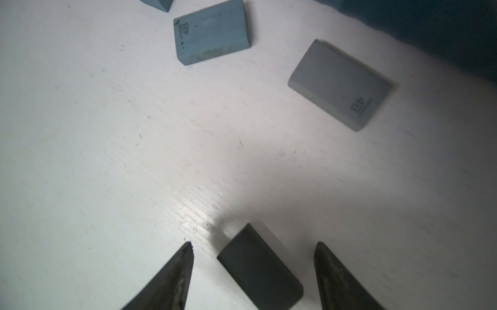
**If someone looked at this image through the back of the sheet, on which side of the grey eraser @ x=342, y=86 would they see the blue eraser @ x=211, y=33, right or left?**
right

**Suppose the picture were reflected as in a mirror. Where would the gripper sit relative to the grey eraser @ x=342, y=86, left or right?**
right

